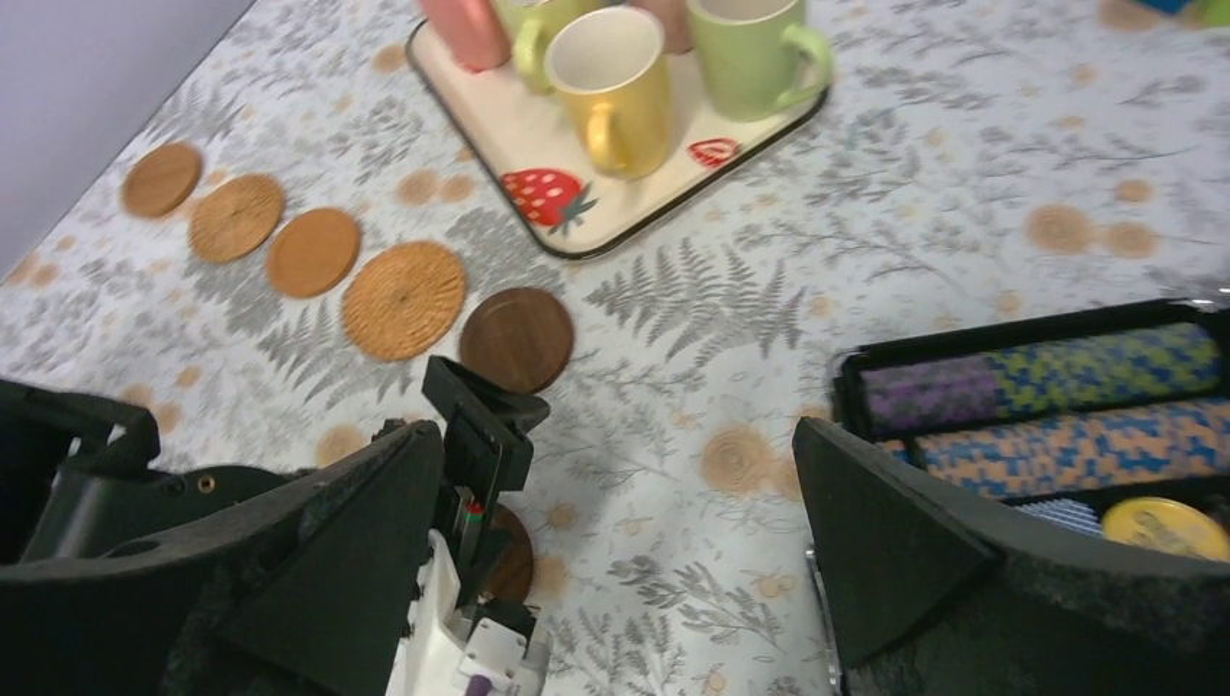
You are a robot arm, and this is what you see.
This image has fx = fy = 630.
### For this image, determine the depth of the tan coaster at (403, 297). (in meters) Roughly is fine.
0.50

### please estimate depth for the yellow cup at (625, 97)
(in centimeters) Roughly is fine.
41

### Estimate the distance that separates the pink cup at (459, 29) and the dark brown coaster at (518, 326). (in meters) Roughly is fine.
0.28

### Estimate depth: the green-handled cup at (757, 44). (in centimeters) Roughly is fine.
42

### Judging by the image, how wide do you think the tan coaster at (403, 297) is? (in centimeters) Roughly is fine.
10

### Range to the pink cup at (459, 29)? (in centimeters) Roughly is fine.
54

